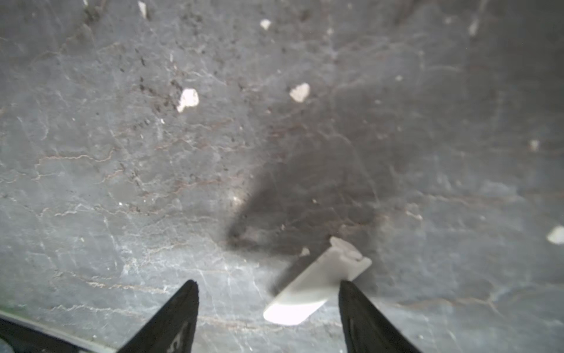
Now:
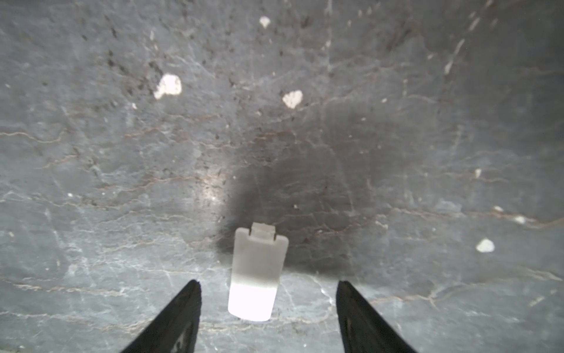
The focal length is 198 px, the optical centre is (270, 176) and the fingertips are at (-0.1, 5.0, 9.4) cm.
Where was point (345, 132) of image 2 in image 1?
[358, 118]
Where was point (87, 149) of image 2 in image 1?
[130, 163]
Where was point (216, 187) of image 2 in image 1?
[236, 188]
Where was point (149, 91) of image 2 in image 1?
[172, 106]
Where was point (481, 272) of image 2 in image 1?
[559, 269]
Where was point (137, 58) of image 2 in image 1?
[161, 79]
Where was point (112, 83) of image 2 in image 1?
[144, 104]
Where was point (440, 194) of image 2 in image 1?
[485, 175]
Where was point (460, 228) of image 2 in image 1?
[520, 214]
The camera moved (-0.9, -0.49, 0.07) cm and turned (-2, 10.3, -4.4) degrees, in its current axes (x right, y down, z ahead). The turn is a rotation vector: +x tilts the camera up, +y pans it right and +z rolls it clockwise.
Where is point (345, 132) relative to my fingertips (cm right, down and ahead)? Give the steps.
Match in image 1: (358, 118)
Lens distortion: small
Without the rotation = (358, 118) rotated by (2, -10.3, 4.4) degrees = (323, 120)
Disparity in x = 323 - 345 = -22 px
Pixels from centre = 323 - 270 = 53 px
Depth = (focal length * move right - pixels from centre * move ahead) / disparity = (198 * (-0.9) - 53 * 0.07) / (-22) = (-178.2 - 3.71) / (-22) = -181.91 / (-22) = 8.3 cm
Right of the camera ≈ 3.2 cm
Down from the camera ≈ -1.7 cm
Offset = (right, down, depth) - fingertips = (3.2, -1.7, 8.3) - (-0.1, 5.0, 9.4) = (3.3, -6.7, -1.1) cm
Between the fingers? no
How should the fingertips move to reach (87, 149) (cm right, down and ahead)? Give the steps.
Match in image 1: (130, 163)
Lens distortion: small
Without the rotation = (130, 163) rotated by (2, -10.3, 4.4) degrees = (69, 139)
Disparity in x = 69 - 87 = -18 px
Pixels from centre = 69 - 270 = -201 px
Depth = (focal length * move right - pixels from centre * move ahead) / disparity = (198 * (-0.9) - (-201) * 0.07) / (-18) = (-178.2 - (-14.07)) / (-18) = -164.13 / (-18) = 9.1 cm
Right of the camera = (x - centre x) * depth / focal length = (87 - 270) * 9.1 / 198 = -8.4 cm
Down from the camera = (y - centre y) * depth / focal length = (149 - 176) * 9.1 / 198 = -1.2 cm
Offset = (right, down, depth) - fingertips = (-8.4, -1.2, 9.1) - (-0.1, 5.0, 9.4) = (-8.3, -6.2, -0.3) cm
Between the fingers? no
